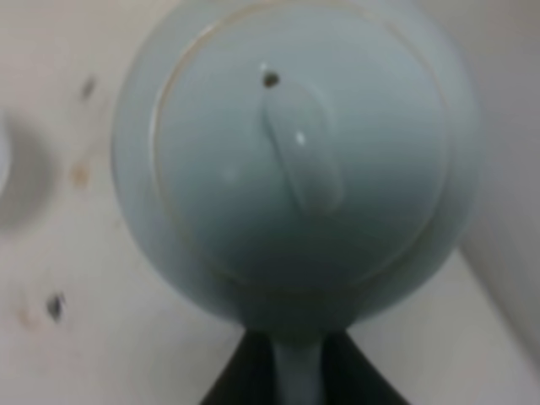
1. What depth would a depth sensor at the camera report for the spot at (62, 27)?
26.5 centimetres
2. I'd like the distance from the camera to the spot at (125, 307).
26.6 centimetres
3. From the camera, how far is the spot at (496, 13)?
33.7 centimetres
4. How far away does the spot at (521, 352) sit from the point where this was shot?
41.6 centimetres
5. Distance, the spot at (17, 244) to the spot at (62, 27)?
11.2 centimetres
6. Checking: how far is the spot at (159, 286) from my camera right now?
27.7 centimetres
